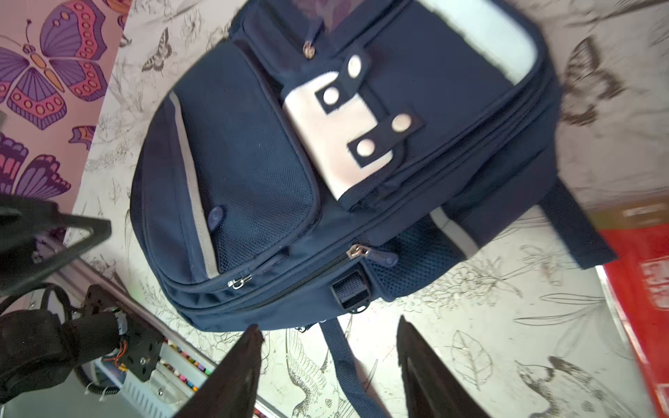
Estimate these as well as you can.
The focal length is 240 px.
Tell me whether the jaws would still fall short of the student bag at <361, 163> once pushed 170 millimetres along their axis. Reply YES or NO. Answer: NO
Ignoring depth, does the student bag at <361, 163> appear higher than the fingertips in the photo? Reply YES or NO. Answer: YES
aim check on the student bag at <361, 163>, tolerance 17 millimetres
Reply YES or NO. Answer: NO
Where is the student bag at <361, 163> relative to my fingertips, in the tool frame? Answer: 28 millimetres to the right, 32 millimetres up, 112 millimetres forward
